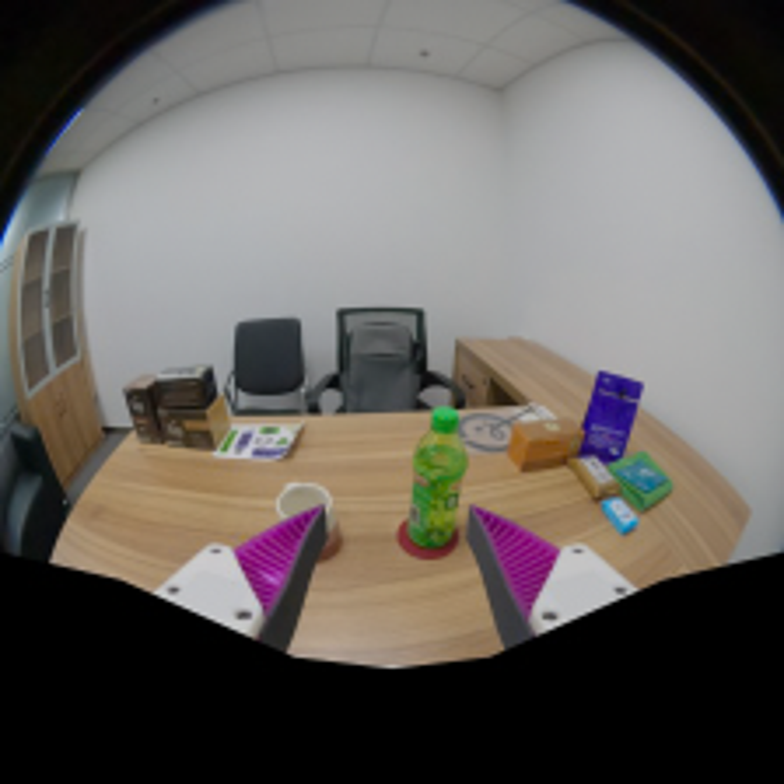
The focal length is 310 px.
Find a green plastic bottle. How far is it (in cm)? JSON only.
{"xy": [439, 481], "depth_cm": 33.3}
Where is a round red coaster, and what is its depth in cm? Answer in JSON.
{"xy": [425, 551], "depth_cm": 38.0}
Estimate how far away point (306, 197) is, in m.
1.358
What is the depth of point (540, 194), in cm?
120.8
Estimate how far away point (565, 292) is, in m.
1.216
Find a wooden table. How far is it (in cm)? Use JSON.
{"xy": [176, 526], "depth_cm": 36.0}
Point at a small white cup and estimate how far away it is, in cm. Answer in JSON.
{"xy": [302, 498], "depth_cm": 39.4}
